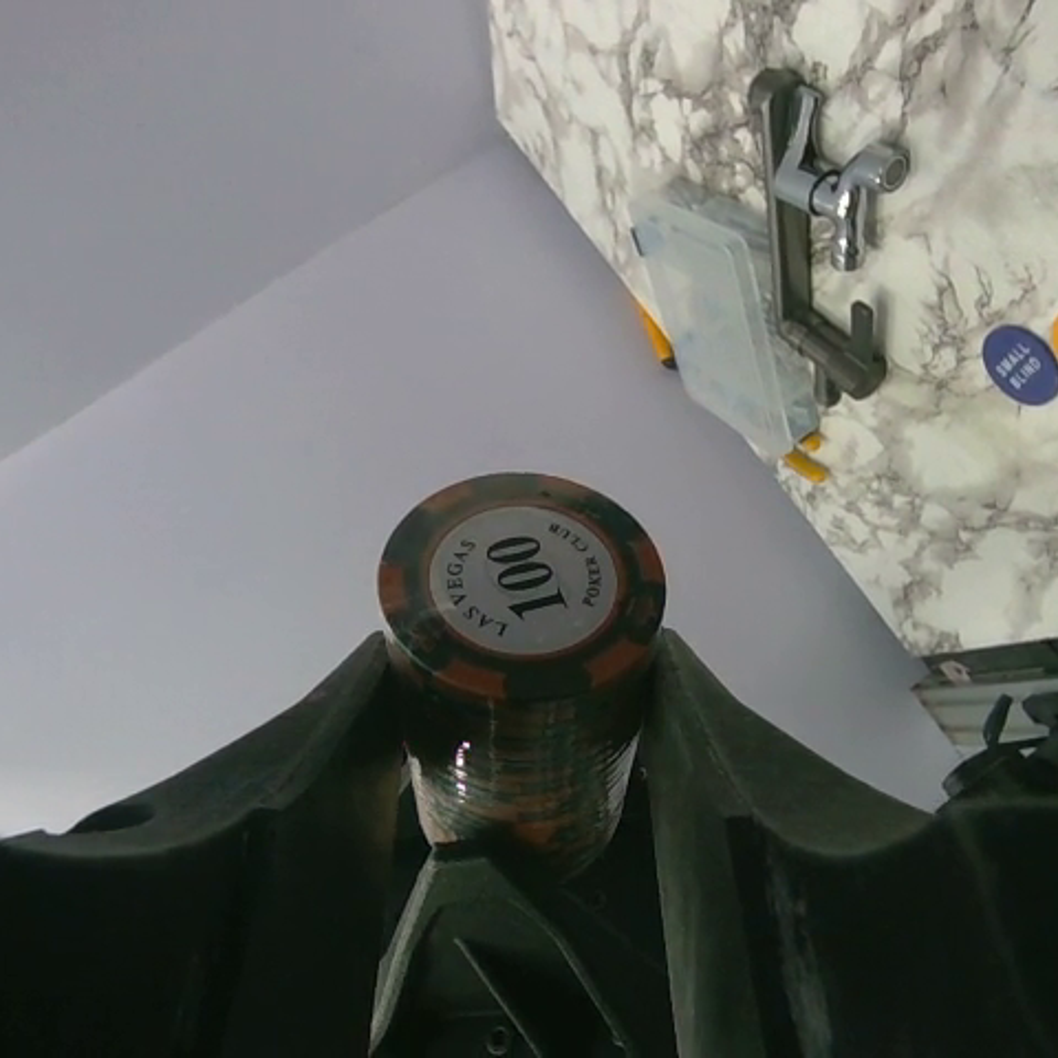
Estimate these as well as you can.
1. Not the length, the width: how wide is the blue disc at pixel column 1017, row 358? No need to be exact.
Somewhere near 5 cm.
